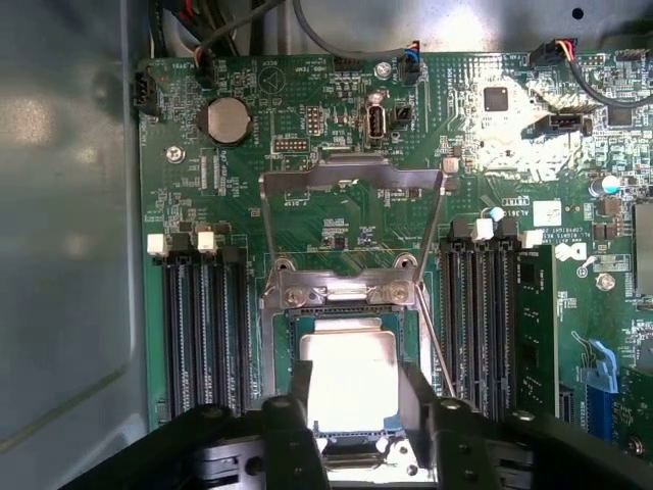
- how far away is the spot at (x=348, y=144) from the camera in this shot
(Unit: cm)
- 18.3 cm.
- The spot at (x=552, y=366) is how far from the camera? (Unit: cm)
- 15.4 cm.
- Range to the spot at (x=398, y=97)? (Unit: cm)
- 18.3 cm.
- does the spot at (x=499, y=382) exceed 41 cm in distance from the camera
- No.
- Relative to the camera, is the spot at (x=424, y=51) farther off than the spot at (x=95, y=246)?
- Yes.
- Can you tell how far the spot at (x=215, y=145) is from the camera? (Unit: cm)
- 18.2 cm.
